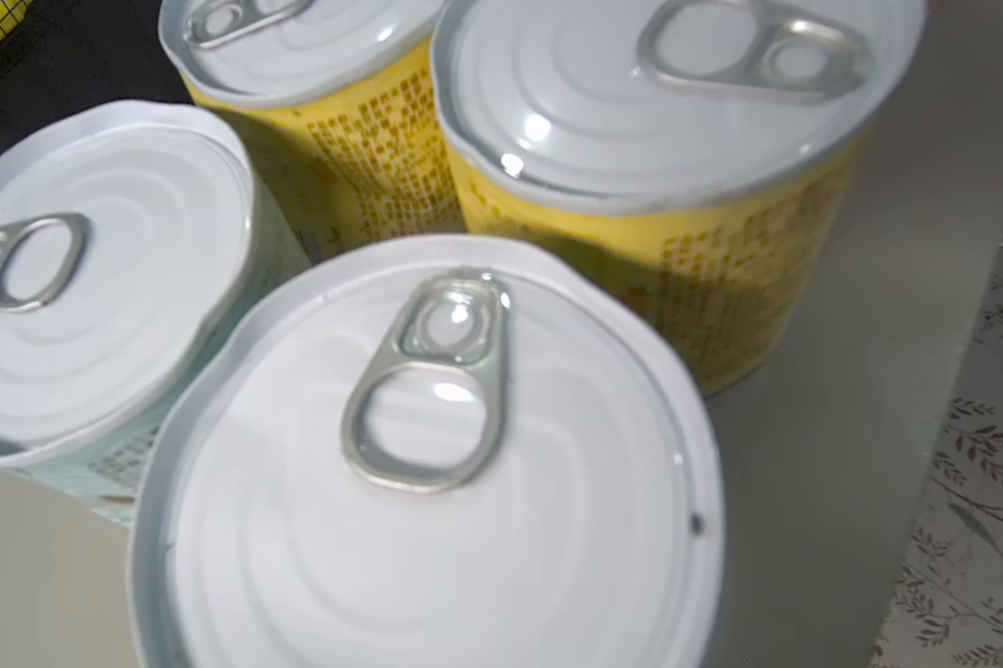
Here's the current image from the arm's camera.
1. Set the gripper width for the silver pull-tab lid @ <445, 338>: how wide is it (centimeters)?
2
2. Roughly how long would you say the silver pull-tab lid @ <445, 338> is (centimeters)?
3
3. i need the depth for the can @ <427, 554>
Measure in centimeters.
7
